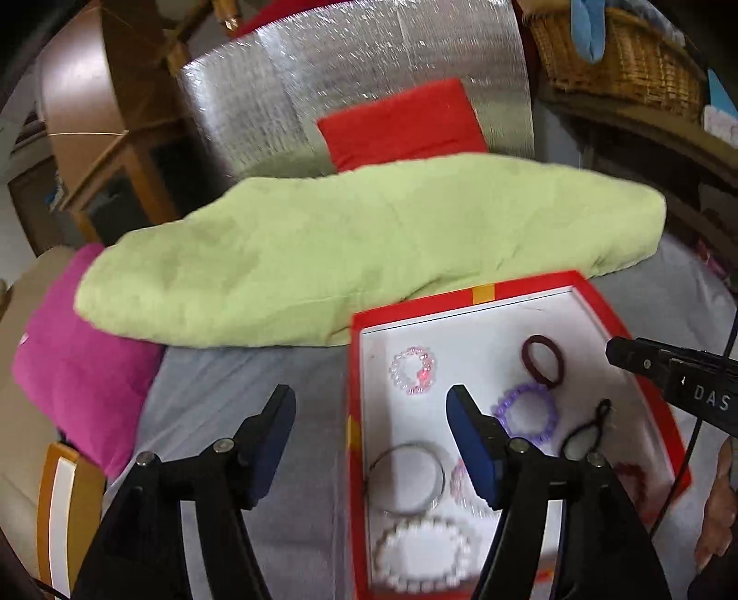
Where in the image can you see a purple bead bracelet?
(526,411)

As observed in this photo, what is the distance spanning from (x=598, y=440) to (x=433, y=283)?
219 mm

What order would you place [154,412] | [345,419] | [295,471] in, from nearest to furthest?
[295,471] < [345,419] < [154,412]

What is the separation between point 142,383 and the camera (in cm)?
32.1

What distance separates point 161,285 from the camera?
10.29 inches

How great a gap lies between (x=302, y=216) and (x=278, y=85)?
0.562 m

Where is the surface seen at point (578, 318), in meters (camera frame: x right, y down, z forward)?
(0.223, 0.002, 0.242)

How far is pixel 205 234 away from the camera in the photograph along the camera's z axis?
358mm

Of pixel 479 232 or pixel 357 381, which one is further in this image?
pixel 479 232

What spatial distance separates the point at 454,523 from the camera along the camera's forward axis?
0.507 feet

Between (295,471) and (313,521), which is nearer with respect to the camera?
(313,521)

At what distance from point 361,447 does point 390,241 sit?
19.6cm

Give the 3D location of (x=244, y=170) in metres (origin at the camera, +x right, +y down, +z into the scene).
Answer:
(-0.383, -0.449, 0.726)

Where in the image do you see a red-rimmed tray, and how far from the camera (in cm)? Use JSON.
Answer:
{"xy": [531, 287], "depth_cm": 27.2}

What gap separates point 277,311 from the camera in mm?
268

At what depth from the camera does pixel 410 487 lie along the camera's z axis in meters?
0.185

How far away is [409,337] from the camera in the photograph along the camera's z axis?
28.6 cm

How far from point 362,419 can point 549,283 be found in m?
0.244

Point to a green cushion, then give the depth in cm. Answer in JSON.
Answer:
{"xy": [369, 249], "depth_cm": 27.7}

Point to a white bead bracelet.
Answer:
[422,559]

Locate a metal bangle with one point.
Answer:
(408, 478)

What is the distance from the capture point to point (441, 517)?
0.161 m

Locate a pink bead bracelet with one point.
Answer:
[413, 372]
